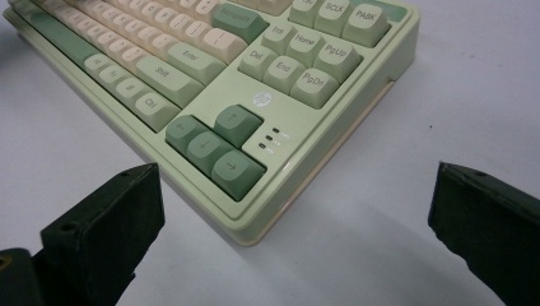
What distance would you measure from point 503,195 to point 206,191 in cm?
10.1

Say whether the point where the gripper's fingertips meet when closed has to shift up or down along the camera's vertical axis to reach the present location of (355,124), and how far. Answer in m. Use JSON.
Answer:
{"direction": "up", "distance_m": 0.022}

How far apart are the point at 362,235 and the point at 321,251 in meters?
0.019

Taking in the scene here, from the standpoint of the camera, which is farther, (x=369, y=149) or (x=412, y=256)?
(x=369, y=149)

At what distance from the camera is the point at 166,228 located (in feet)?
0.461

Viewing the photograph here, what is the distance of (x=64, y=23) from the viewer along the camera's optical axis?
232 mm

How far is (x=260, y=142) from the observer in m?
0.129

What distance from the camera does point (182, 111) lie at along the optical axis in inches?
5.93

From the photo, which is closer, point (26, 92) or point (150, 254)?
point (150, 254)

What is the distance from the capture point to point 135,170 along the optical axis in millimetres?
84

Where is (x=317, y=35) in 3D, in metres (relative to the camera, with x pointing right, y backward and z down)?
(0.025, -0.145, -0.062)

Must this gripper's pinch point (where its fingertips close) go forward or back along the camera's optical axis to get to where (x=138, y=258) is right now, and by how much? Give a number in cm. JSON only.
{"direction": "back", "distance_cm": 3.6}

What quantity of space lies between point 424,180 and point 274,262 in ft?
0.260

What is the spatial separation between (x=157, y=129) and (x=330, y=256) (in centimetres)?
10.8

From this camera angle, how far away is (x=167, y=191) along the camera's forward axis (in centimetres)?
15.2

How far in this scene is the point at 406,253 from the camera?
0.373 ft

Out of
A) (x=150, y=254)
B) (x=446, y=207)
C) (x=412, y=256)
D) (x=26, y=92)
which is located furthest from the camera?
(x=26, y=92)

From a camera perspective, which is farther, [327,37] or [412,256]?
[327,37]

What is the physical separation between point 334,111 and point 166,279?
0.362 ft

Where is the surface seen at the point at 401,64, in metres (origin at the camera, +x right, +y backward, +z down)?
(0.076, -0.159, -0.051)

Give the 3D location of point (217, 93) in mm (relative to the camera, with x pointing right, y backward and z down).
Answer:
(-29, -152, -32)

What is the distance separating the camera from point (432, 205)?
0.084m

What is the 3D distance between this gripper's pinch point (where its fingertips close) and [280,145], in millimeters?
17

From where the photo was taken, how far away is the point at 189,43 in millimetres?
180

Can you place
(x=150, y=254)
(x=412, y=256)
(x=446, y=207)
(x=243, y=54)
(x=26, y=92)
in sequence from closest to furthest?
(x=446, y=207), (x=412, y=256), (x=150, y=254), (x=243, y=54), (x=26, y=92)

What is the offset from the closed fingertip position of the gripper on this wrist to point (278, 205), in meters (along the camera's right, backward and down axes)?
(-0.005, -0.014, 0.018)

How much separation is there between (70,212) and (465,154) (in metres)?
0.157
